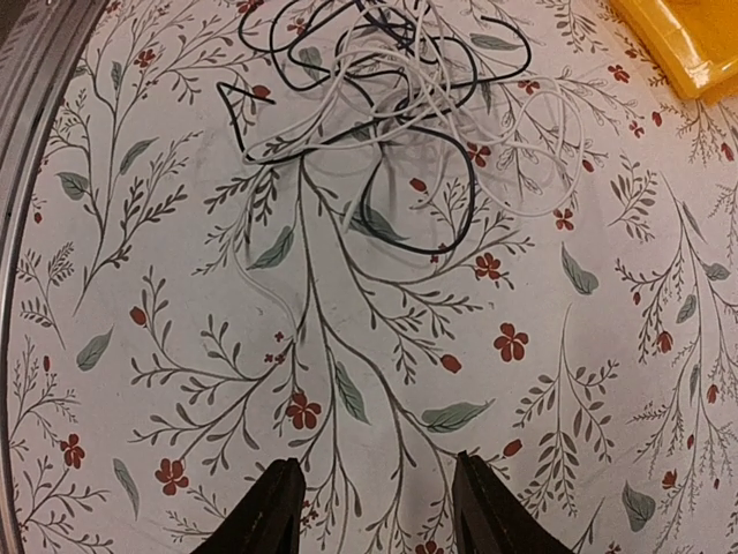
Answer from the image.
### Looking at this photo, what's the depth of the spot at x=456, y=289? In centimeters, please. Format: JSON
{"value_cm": 17.1}

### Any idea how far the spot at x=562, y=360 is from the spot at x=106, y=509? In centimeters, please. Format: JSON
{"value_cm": 23.8}

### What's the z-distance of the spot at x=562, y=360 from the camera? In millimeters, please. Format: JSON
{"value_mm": 164}

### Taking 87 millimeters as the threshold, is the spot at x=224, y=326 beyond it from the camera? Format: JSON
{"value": true}

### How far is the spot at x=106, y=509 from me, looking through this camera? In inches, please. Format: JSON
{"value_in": 5.7}

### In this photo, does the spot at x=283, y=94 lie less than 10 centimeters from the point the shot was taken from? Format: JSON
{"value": false}

